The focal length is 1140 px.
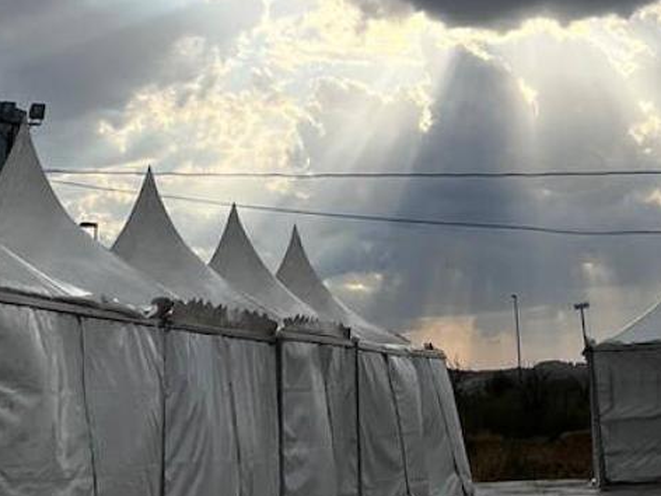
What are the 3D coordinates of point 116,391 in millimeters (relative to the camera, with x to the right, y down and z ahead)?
(-1716, 1165, 9368)

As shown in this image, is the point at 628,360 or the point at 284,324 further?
the point at 628,360

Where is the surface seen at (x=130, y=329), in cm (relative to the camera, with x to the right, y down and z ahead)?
(-167, 69, 975)

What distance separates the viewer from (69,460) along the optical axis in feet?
27.8

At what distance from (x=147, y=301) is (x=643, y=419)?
565 inches

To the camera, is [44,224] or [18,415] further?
[44,224]

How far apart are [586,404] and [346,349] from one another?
33642 millimetres

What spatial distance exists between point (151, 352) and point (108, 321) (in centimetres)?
76

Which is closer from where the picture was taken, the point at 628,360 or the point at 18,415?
the point at 18,415

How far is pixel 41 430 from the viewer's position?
8198 mm

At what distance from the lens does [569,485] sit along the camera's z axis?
83.4 feet

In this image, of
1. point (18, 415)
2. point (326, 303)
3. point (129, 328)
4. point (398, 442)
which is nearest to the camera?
point (18, 415)

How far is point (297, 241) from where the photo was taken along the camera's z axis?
80.4 feet

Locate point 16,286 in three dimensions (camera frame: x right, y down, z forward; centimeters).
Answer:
(-232, 29, 865)

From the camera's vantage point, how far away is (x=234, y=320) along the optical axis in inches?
475

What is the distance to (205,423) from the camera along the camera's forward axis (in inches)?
426

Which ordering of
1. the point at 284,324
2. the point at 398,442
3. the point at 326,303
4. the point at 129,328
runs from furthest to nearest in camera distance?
1. the point at 326,303
2. the point at 398,442
3. the point at 284,324
4. the point at 129,328

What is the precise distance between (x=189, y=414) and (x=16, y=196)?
17.4ft

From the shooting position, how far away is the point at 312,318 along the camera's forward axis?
15.4 meters

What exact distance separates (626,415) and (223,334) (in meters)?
14.8

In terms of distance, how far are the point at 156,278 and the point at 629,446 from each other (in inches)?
484

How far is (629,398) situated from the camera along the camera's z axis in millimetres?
24213

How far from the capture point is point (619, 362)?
79.5 feet
